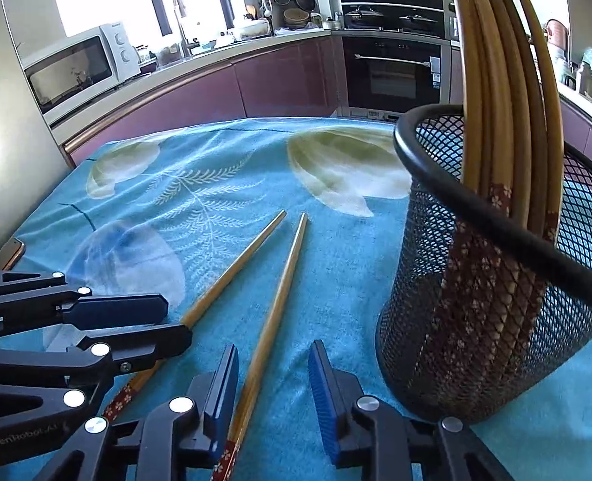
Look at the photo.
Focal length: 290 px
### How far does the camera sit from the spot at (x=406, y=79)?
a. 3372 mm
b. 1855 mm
b

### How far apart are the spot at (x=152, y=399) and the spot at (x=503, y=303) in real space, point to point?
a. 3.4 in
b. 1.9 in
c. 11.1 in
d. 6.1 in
d

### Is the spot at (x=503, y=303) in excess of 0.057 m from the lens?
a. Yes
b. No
a

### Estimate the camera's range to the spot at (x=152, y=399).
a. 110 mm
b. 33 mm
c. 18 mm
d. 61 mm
a

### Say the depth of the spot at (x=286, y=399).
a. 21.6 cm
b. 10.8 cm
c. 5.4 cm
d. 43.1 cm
b

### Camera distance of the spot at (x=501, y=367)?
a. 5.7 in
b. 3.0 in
b

